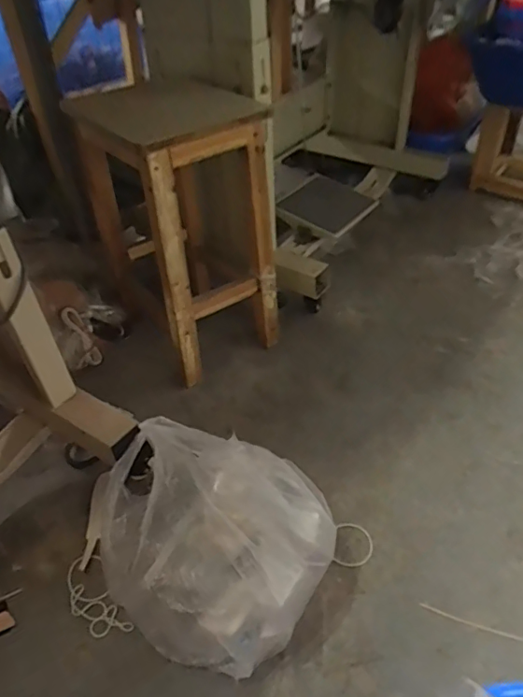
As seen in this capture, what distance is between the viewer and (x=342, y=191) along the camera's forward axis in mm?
1533

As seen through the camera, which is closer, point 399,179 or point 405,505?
point 405,505

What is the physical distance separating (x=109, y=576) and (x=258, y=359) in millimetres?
510

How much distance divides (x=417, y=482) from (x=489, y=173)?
1.062 m

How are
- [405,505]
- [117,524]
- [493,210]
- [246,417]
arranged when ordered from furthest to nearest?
[493,210] → [246,417] → [405,505] → [117,524]

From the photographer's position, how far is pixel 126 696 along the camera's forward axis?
0.658 metres

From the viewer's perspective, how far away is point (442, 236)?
1388 millimetres

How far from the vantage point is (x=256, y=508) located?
2.338 ft

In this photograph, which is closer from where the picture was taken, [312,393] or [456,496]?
[456,496]

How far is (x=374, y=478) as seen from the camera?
0.879m

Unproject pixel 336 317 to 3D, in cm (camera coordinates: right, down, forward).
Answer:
(16.8, -7.0, 117.3)

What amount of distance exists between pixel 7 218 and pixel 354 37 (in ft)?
3.905

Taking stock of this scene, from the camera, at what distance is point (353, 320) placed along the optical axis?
1.169 metres

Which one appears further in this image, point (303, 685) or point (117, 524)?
point (117, 524)

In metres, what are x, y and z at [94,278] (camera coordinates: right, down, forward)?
(-0.359, -0.150, 1.134)

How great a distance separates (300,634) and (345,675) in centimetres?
7.4

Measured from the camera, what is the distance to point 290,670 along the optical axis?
0.670 m

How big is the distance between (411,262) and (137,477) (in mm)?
844

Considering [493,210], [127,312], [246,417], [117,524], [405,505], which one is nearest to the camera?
[117,524]

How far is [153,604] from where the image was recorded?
67.7 centimetres

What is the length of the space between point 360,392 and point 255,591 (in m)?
0.458

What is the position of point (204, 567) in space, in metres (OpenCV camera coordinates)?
(-0.073, 0.283, 0.680)

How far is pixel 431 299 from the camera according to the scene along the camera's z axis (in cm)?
121.2
